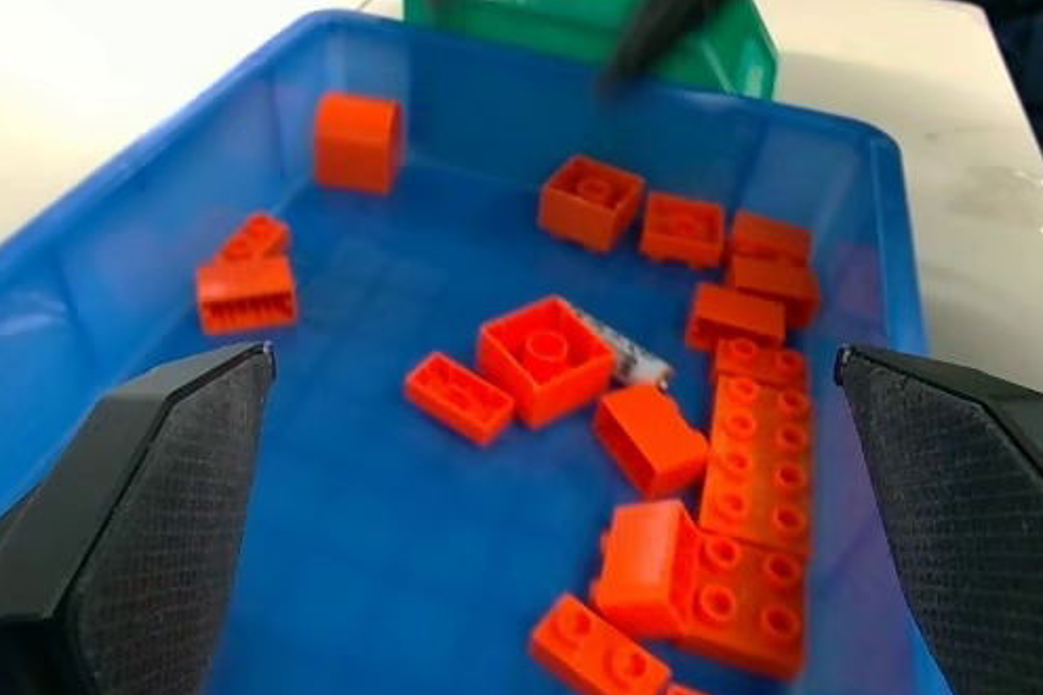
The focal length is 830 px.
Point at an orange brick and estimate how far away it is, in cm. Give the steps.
Position in the image: (597, 660)
Opposite edges: (578, 689), (619, 634)
Span in pixels = sqrt((619 - 578)**2 + (689 - 634)**2) = 69 px
Actual span ~ 1.6 cm
Depth = focal length * actual span / span in pixels = 830 * 1.6 / 69 = 19.2 cm
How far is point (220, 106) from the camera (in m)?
0.274
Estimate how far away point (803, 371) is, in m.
0.257
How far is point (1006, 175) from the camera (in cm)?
40.6
